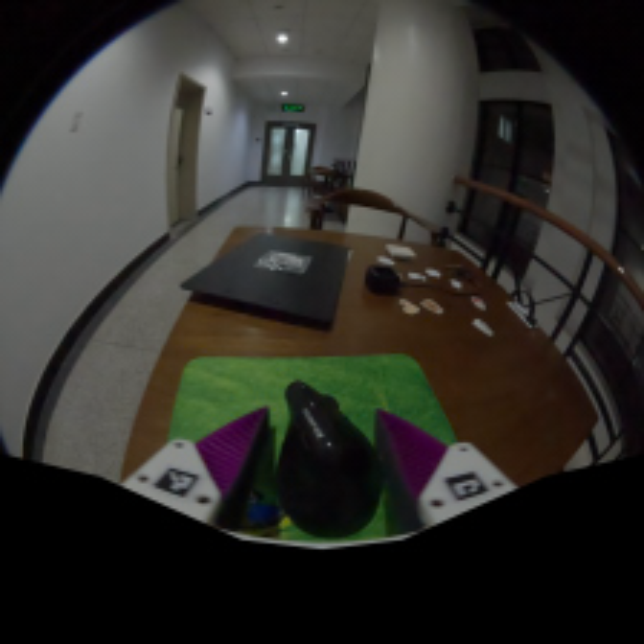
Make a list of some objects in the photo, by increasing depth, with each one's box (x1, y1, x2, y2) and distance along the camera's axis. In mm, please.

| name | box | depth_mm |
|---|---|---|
| green mouse pad | [170, 354, 457, 543] | 213 |
| black laptop | [181, 233, 351, 328] | 381 |
| black round object | [365, 264, 400, 293] | 393 |
| wooden chair | [308, 187, 443, 244] | 1218 |

